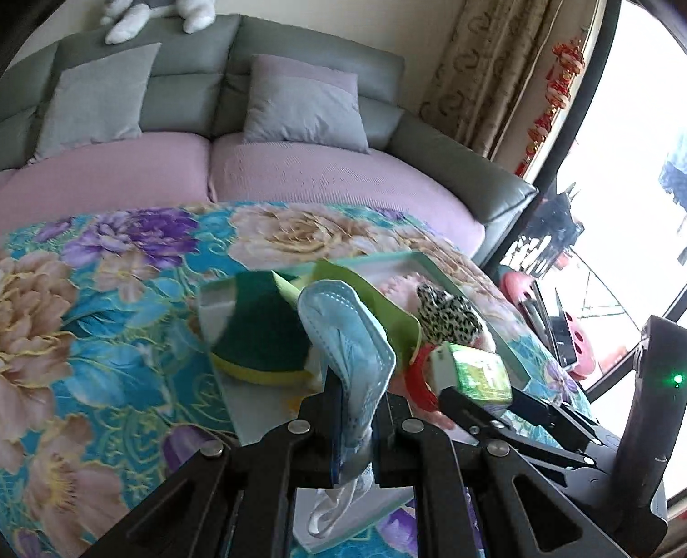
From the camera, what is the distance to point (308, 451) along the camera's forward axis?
0.068m

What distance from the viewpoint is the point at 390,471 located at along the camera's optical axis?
61 mm

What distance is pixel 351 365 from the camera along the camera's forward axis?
10.0 cm

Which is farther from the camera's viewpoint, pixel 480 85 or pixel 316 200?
pixel 480 85

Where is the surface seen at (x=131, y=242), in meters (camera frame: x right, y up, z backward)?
(-0.265, 0.052, -0.273)

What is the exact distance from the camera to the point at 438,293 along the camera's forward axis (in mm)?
272

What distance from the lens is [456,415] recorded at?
13.9 cm

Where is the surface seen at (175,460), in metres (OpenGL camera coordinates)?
(-0.120, -0.123, -0.138)

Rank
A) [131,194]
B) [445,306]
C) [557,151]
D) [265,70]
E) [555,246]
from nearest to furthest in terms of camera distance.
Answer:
[445,306], [131,194], [265,70], [557,151], [555,246]

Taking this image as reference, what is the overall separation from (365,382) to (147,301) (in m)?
0.239

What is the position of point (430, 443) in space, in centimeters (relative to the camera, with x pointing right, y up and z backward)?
(2.4, -4.5, -6.4)

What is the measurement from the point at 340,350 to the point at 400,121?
1.268 meters

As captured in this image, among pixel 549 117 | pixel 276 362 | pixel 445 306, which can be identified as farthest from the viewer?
pixel 549 117

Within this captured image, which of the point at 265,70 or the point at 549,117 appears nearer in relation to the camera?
the point at 265,70

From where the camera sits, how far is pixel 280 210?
1.383ft

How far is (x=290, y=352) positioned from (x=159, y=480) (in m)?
0.140

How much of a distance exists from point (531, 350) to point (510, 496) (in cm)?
34.7

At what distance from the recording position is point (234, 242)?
1.083 feet

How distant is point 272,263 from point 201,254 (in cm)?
8.6

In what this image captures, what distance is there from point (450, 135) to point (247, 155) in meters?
1.163

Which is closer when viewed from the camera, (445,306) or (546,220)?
(445,306)

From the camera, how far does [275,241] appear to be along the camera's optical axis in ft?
1.159

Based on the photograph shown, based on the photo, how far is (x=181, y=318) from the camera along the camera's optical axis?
22.7cm
